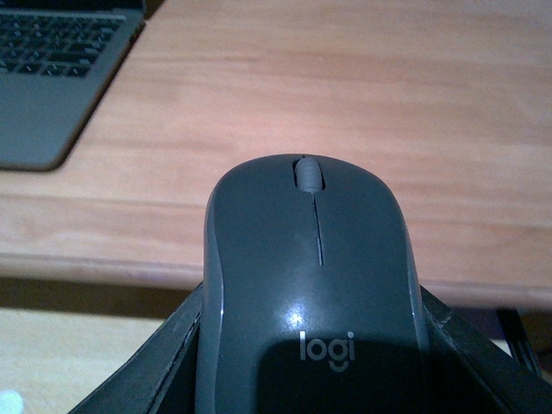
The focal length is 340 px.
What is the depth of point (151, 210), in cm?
19.7
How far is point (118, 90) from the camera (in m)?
0.271
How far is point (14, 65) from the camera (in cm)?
27.3
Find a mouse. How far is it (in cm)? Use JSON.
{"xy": [313, 323], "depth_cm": 7.1}
